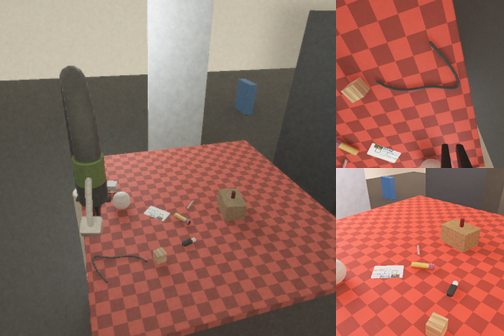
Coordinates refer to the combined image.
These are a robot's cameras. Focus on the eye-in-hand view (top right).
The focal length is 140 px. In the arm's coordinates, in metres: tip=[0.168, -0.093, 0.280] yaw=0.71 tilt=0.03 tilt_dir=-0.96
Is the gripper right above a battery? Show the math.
Battery: at (346, 146)
Spot straight below the gripper: (439, 63)
Offset right in the picture ≈ -0.234 m
Offset up in the picture ≈ -0.234 m
Picture right, in the arm's axes = (cos(yaw), sin(yaw)) = (cos(0.71), sin(0.71)) = (0.758, 0.652)
Picture up, in the arm's axes = (-sin(yaw), cos(yaw)) = (-0.652, 0.758)
Move = offset right × picture right + offset up × picture up = -0.234 × (0.758, 0.652) + (-0.234) × (-0.652, 0.758) = (-0.025, -0.330) m
New position = tip + move = (0.168, -0.093) + (-0.025, -0.330) = (0.143, -0.423) m
Length of the move = √((-0.025)² + (-0.330)²) = 0.331 m
Lined up (within 0.02 m)? 0.331 ≥ 0.02, so no
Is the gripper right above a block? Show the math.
Block: at (356, 90)
Spot straight below the gripper: (439, 63)
Offset right in the picture ≈ -0.157 m
Offset up in the picture ≈ -0.047 m
Picture right, in the arm's axes = (cos(yaw), sin(yaw)) = (cos(0.71), sin(0.71)) = (0.758, 0.652)
Picture up, in the arm's axes = (-sin(yaw), cos(yaw)) = (-0.652, 0.758)
Move = offset right × picture right + offset up × picture up = -0.157 × (0.758, 0.652) + (-0.047) × (-0.652, 0.758) = (-0.088, -0.138) m
New position = tip + move = (0.168, -0.093) + (-0.088, -0.138) = (0.080, -0.231) m
Length of the move = √((-0.088)² + (-0.138)²) = 0.164 m
Lined up (within 0.02 m)? 0.164 ≥ 0.02, so no
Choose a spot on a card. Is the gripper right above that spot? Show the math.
Card: at (383, 153)
Spot straight below the gripper: (439, 63)
Offset right in the picture ≈ -0.144 m
Offset up in the picture ≈ -0.275 m
Picture right, in the arm's axes = (cos(yaw), sin(yaw)) = (cos(0.71), sin(0.71)) = (0.758, 0.652)
Picture up, in the arm's axes = (-sin(yaw), cos(yaw)) = (-0.652, 0.758)
Move = offset right × picture right + offset up × picture up = -0.144 × (0.758, 0.652) + (-0.275) × (-0.652, 0.758) = (0.070, -0.302) m
New position = tip + move = (0.168, -0.093) + (0.070, -0.302) = (0.238, -0.395) m
Length of the move = √(0.070² + (-0.302)²) = 0.310 m
Lined up (within 0.02 m)? 0.310 ≥ 0.02, so no
